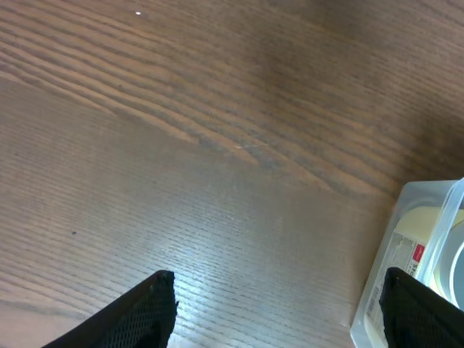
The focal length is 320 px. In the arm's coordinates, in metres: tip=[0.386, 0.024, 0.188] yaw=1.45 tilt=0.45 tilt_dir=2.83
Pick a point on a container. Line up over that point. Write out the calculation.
Container: at (436, 203)
Spot straight below the gripper: (250, 208)
Offset right in the image ≈ 0.132 m
Offset up in the image ≈ 0.014 m
Image right, in the arm's axes = (cos(yaw), sin(yaw)) = (cos(1.45), sin(1.45)) = (0.121, 0.993)
Image up, in the arm's axes = (-sin(yaw), cos(yaw)) = (-0.993, 0.121)
Move = offset right × image right + offset up × image up = 0.132 × (0.121, 0.993) + 0.014 × (-0.993, 0.121) = (0.002, 0.133) m
Goal = tip + move = (0.386, 0.024) + (0.002, 0.133) = (0.388, 0.157) m
Distance to move = √(0.002² + 0.133²) = 0.133 m
Lined up before the move (within 0.02 m)? 0.133 ≥ 0.02, so no
